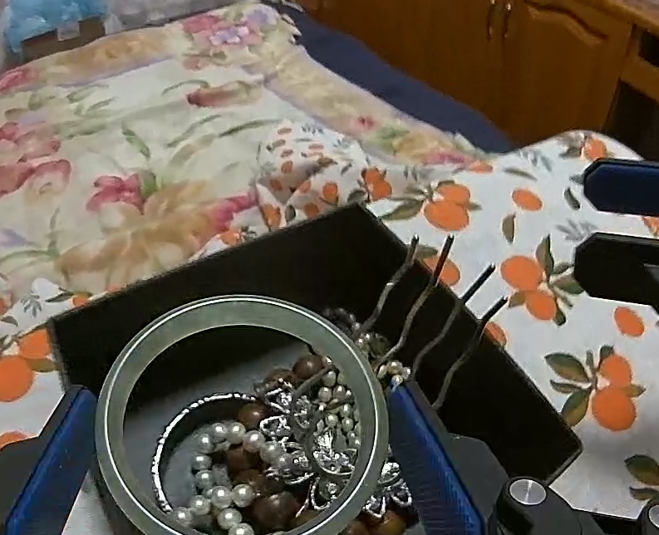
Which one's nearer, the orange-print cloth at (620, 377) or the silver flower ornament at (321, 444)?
The silver flower ornament
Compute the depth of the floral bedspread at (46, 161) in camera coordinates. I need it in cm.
78.4 centimeters
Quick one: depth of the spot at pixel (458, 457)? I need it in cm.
9.0 centimeters
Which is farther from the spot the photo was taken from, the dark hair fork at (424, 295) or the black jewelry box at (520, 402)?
The dark hair fork
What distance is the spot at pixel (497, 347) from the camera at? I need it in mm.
161 millimeters
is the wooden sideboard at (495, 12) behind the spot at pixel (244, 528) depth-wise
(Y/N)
Y
